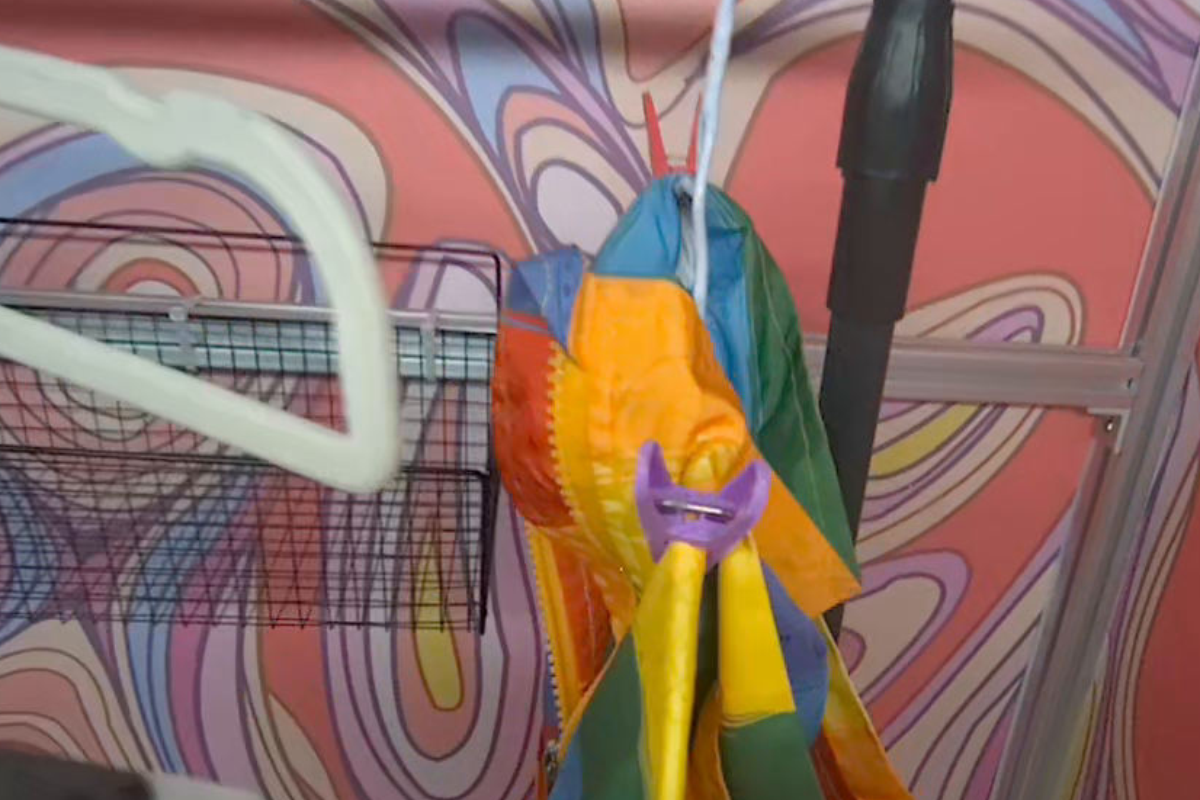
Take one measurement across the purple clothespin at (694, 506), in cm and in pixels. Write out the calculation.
Actual size ≈ 2.9 cm
Edges: (635, 497), (761, 518)
Apparent size = sqrt((761 - 635)^2 + (518 - 497)^2) = 128 px
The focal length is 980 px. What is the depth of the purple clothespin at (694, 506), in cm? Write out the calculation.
Depth = focal length * actual size / apparent size = 980 * 2.9 / 128 = 22.2 cm
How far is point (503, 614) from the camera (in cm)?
69.5
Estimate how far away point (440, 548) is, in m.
0.67
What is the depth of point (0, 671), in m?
0.66
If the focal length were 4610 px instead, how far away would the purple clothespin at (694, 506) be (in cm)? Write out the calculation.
Depth = focal length * actual size / apparent size = 4610 * 2.9 / 128 = 104.4 cm
